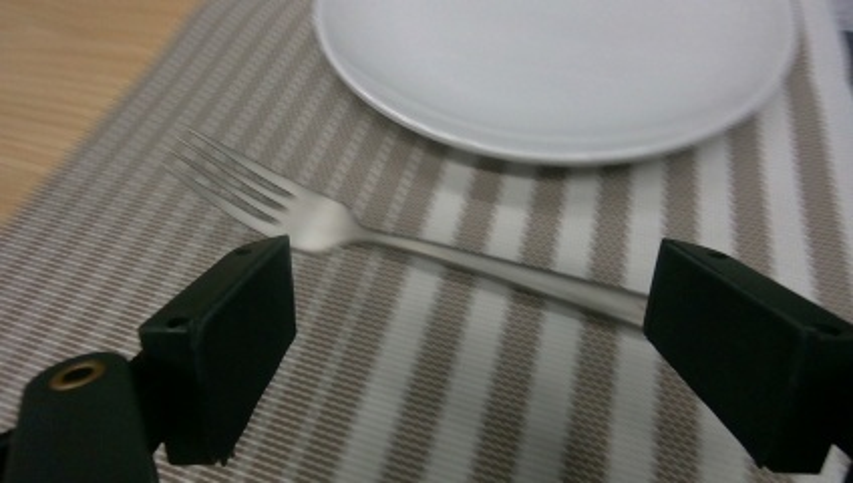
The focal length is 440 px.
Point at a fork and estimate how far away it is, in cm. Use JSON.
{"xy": [268, 202], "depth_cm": 15.8}
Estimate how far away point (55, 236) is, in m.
0.159
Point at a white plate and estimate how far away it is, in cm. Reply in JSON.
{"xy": [572, 83], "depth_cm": 18.2}
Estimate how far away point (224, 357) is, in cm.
6.8
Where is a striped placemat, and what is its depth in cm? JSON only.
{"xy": [451, 381], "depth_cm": 12.6}
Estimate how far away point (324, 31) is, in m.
0.184
